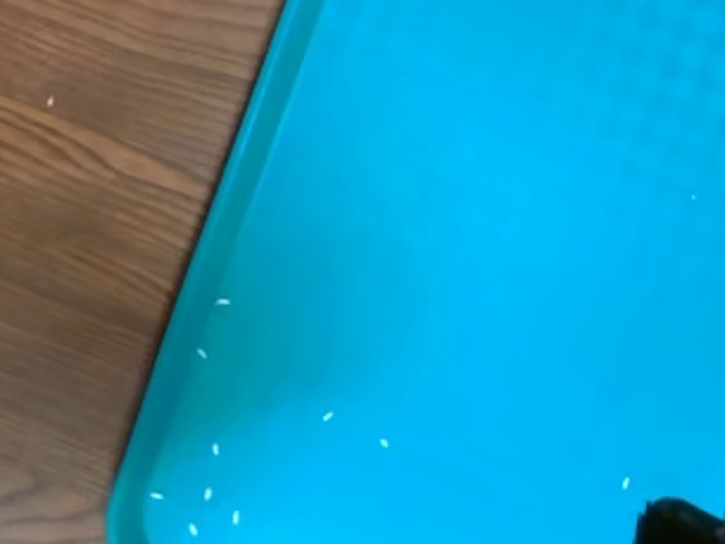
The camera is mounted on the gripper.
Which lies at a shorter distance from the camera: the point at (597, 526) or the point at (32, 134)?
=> The point at (32, 134)
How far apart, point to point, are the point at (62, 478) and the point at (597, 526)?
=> 0.258 m
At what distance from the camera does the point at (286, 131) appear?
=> 0.350 m
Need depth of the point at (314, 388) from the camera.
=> 0.363 m
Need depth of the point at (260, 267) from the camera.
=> 0.354 m
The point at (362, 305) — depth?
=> 0.364 m
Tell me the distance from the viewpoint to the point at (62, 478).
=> 0.350 m
